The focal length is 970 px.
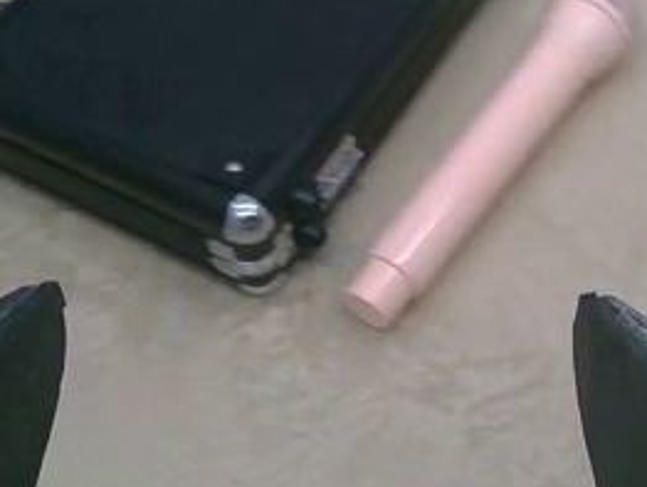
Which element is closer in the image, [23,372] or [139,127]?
[23,372]

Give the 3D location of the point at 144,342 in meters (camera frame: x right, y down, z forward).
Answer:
(-0.081, 0.044, 0.449)

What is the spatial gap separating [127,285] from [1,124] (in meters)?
0.098

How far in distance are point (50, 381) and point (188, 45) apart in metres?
0.347

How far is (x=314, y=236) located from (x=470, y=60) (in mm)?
158

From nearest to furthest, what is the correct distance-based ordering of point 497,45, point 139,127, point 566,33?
point 139,127
point 566,33
point 497,45

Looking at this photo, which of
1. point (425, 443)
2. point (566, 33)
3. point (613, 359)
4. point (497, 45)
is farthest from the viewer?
point (497, 45)

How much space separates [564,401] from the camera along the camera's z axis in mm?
410

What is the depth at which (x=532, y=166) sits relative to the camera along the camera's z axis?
0.483 m

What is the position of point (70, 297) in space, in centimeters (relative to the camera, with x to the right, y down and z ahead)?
(-12.0, 2.5, 46.7)

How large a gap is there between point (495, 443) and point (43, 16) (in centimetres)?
30.9

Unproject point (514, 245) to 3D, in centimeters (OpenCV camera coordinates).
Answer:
(9.1, 0.1, 45.7)

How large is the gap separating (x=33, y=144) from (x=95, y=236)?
56 mm

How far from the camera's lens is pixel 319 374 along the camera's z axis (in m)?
0.430

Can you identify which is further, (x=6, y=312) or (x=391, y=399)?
(x=391, y=399)

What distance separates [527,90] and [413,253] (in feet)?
0.354

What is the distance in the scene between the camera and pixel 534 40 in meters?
0.487

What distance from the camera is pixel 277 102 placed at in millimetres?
443

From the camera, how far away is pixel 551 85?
1.542 ft

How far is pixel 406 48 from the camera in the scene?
0.469 meters

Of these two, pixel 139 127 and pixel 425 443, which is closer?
pixel 425 443

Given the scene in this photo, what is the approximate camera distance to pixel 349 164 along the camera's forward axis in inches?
18.00

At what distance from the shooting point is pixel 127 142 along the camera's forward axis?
17.24 inches
